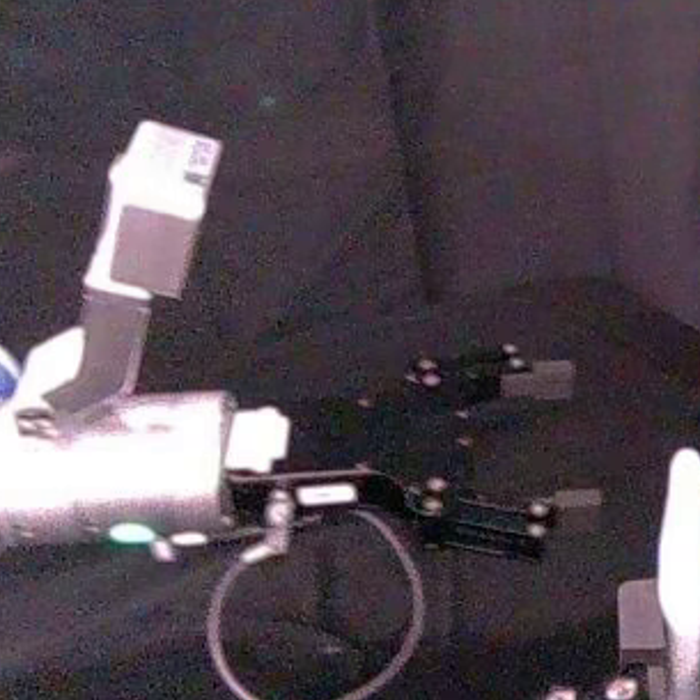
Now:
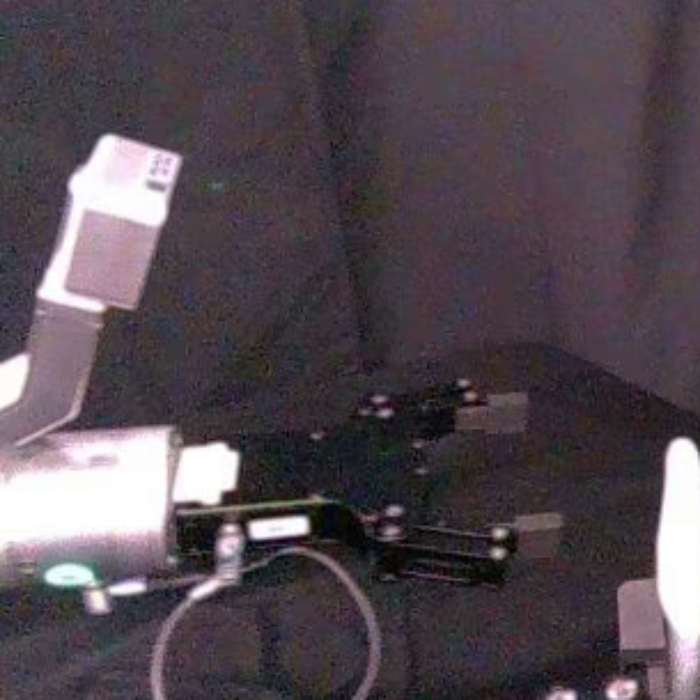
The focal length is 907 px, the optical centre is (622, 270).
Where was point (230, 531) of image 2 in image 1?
[280, 497]
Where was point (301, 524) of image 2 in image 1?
[348, 491]
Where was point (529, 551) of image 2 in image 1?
[567, 526]
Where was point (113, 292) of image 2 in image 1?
[156, 281]
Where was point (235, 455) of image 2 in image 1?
[285, 421]
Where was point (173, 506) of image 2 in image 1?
[225, 472]
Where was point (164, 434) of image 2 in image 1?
[217, 401]
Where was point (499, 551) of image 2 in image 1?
[537, 529]
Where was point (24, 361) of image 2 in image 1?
[80, 339]
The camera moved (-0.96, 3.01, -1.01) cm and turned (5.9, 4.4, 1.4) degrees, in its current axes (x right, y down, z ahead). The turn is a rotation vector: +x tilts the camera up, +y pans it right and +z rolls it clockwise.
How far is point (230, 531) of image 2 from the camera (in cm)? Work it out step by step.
In image 1: (280, 497)
Lens distortion: small
With the camera's turn undone = (280, 497) rotated by (-5.9, -4.4, -1.4) degrees = (192, 619)
Parallax in y = 619 - 531 = 88 px
Pixels from centre = 619 - 270 = 349 px
Depth = (focal length * move down - pixels from centre * move ahead) / parallax = (907 * 3.01 - 349 * (-1.01)) / 88 = (2730.07 - (-352.49)) / 88 = 3082.56 / 88 = 35.0 cm
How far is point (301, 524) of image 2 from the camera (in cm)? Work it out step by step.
In image 1: (348, 491)
Lens distortion: small
With the camera's turn undone = (348, 491) rotated by (-5.9, -4.4, -1.4) degrees = (267, 608)
Parallax in y = 608 - 524 = 84 px
Pixels from centre = 608 - 270 = 338 px
Depth = (focal length * move down - pixels from centre * move ahead) / parallax = (907 * 3.01 - 338 * (-1.01)) / 84 = (2730.07 - (-341.38)) / 84 = 3071.45 / 84 = 36.6 cm
